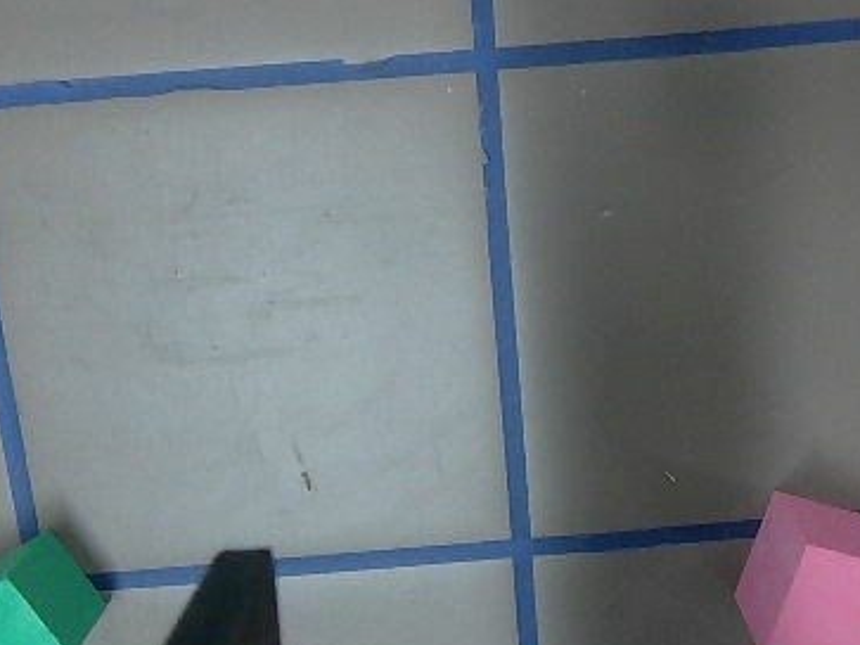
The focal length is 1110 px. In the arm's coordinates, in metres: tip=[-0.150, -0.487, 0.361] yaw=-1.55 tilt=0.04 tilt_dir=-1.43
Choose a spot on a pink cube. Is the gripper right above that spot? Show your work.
Pink cube: at (832, 584)
Spot straight below the gripper: (537, 226)
Error right in the image: about 0.126 m
Error up in the image: about -0.155 m
Image right, in the arm's axes = (cos(yaw), sin(yaw)) = (cos(-1.55), sin(-1.55)) = (0.021, -1.000)
Image up, in the arm's axes = (-sin(yaw), cos(yaw)) = (1.000, 0.021)
Move = error right * image right + error up * image up = 0.126 * (0.021, -1.000) + (-0.155) * (1.000, 0.021) = (-0.152, -0.129) m
Target = tip + move = (-0.150, -0.487) + (-0.152, -0.129) = (-0.302, -0.616) m
Distance to move = sqrt((-0.152)^2 + (-0.129)^2) = 0.199 m
Lined up (within 0.02 m)? 0.199 >= 0.02, so no
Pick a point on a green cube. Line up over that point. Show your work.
Green cube: at (22, 615)
Spot straight below the gripper: (537, 226)
Error right in the image: about -0.234 m
Error up in the image: about -0.164 m
Image right, in the arm's axes = (cos(yaw), sin(yaw)) = (cos(-1.55), sin(-1.55)) = (0.021, -1.000)
Image up, in the arm's axes = (-sin(yaw), cos(yaw)) = (1.000, 0.021)
Move = error right * image right + error up * image up = -0.234 * (0.021, -1.000) + (-0.164) * (1.000, 0.021) = (-0.169, 0.231) m
Target = tip + move = (-0.150, -0.487) + (-0.169, 0.231) = (-0.319, -0.256) m
Distance to move = sqrt((-0.169)^2 + 0.231^2) = 0.286 m
Lined up before the move (within 0.02 m)? 0.286 >= 0.02, so no
